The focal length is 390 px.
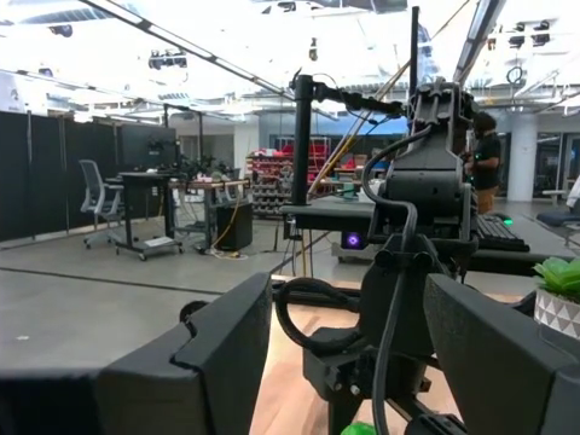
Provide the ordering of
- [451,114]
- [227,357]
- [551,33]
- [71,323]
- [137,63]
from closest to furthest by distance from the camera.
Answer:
1. [227,357]
2. [451,114]
3. [71,323]
4. [551,33]
5. [137,63]

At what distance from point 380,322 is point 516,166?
4989mm

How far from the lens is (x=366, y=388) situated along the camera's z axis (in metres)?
0.30

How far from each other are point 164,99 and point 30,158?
1.73m

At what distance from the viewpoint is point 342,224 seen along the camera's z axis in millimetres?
1032

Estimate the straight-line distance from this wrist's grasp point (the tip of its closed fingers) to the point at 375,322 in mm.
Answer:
160

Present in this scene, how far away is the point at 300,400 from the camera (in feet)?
1.50

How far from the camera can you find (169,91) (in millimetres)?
5127

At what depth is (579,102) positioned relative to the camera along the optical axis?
424.7cm

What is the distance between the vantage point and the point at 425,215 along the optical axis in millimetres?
316

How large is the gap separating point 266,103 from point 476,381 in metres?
5.21

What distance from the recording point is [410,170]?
333 millimetres

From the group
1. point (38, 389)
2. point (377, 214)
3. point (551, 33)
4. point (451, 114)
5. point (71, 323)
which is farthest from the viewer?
point (551, 33)

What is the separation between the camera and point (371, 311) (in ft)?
0.84

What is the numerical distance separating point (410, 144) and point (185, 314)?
0.48 meters

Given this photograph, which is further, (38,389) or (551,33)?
(551,33)

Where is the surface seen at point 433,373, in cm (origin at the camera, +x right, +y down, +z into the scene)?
(18.9, 20.6, 50.1)

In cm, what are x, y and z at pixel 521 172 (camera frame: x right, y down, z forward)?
(272.7, -53.4, 443.0)

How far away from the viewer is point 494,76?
4301 mm

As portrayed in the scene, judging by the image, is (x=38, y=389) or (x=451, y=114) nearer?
(x=38, y=389)

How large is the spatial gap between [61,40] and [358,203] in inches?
198.01

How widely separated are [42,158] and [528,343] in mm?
4972

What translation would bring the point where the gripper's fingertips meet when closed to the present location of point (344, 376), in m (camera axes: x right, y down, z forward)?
(0.025, 0.102, 0.187)

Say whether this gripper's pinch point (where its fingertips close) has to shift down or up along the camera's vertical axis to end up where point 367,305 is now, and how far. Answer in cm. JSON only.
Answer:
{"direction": "down", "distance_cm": 3.8}

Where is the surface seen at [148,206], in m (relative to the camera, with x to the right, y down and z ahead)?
(-1.530, -0.123, 4.334)

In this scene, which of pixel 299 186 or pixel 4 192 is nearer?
pixel 299 186

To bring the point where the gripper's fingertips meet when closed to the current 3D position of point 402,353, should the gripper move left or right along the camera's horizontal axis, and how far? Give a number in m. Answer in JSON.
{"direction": "right", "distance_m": 0.058}
